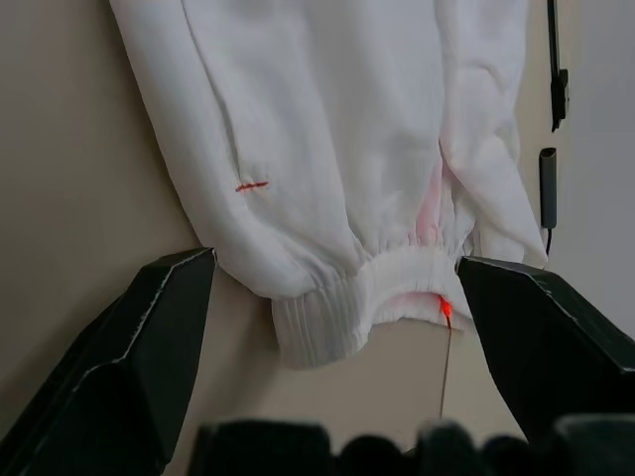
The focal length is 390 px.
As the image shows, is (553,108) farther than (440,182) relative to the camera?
Yes

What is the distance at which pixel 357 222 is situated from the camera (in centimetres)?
12.8

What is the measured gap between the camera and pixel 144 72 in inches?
3.19

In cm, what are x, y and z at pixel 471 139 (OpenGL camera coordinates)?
(8.9, 5.2, -21.5)

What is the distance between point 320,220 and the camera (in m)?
0.110

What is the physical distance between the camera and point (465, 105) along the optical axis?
0.208 meters

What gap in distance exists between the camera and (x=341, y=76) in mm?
113

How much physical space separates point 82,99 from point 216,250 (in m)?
0.043

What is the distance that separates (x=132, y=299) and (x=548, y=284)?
0.072 metres

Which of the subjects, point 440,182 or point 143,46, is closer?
point 143,46

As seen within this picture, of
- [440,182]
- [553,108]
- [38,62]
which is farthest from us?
[553,108]

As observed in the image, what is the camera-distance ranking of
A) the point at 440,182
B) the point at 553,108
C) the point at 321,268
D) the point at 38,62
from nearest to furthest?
the point at 38,62 → the point at 321,268 → the point at 440,182 → the point at 553,108

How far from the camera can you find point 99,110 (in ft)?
0.268

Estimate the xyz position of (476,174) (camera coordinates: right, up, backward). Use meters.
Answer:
(0.092, 0.033, -0.218)

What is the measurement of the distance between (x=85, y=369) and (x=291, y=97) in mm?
74

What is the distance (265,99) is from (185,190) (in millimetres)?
29

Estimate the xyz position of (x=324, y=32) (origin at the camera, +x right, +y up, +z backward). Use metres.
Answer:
(0.004, 0.056, -0.109)

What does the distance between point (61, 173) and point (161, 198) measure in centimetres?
2.3

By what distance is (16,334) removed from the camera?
0.247 ft

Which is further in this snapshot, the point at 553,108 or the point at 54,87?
the point at 553,108

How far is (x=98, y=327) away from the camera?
0.062 metres

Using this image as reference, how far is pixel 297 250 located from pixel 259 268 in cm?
1.3

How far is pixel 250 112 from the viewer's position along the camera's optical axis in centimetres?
9.2
